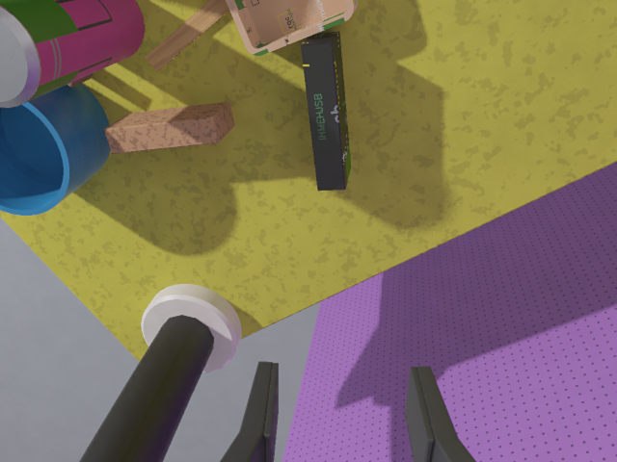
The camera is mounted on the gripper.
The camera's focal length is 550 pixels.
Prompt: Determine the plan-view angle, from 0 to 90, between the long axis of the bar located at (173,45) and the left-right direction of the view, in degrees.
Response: ~37°.

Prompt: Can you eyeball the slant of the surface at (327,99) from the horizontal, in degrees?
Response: ~0°.

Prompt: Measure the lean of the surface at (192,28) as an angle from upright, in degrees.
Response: ~90°.

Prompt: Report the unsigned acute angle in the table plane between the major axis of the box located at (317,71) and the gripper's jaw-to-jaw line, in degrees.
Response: ~82°.

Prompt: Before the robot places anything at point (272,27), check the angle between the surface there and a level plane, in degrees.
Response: ~0°.

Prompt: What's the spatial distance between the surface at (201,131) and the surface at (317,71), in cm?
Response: ~9.1 centimeters.

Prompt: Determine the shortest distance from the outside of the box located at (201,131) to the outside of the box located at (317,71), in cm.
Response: ~6.5 centimeters.

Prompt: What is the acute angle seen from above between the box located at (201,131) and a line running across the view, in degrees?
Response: ~9°.

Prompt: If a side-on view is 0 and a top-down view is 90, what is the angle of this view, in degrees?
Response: ~60°.

